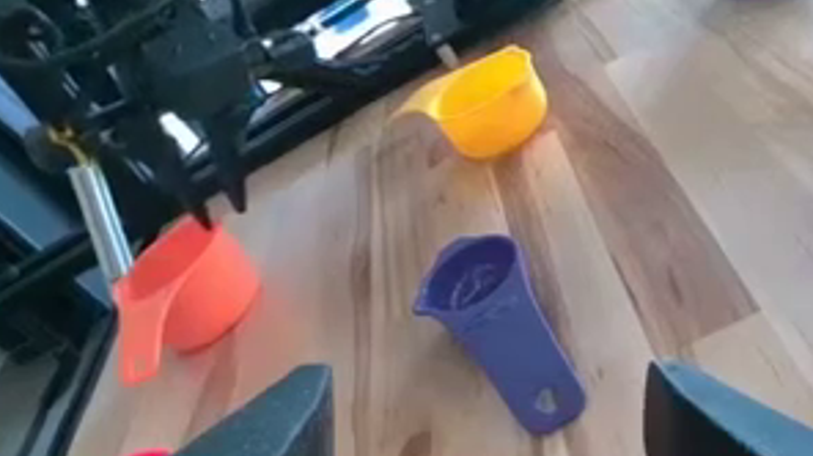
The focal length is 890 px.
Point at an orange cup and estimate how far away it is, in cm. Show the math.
Location: (188, 289)
Edges: (118, 351), (237, 245)
Size in the image = sqrt((237 - 118)**2 + (351 - 245)**2) = 159 px
Physical size ~ 10.0 cm
Depth = focal length * physical size / size in the image = 890 * 10.0 / 159 = 56.0 cm
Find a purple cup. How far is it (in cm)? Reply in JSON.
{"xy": [473, 295], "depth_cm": 43.9}
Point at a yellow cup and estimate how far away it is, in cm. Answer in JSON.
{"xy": [487, 103], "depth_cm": 52.9}
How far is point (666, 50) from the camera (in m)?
0.55
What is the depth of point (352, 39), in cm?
84.0
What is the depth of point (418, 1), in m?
0.78
